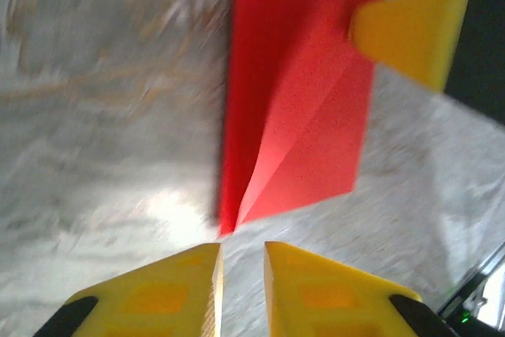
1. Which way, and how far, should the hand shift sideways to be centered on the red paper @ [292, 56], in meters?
Right by 0.021 m
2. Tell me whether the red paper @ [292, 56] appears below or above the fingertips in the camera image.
Above
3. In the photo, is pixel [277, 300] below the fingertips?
Yes
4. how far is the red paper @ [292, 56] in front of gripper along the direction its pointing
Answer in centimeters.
Approximately 7.4 cm
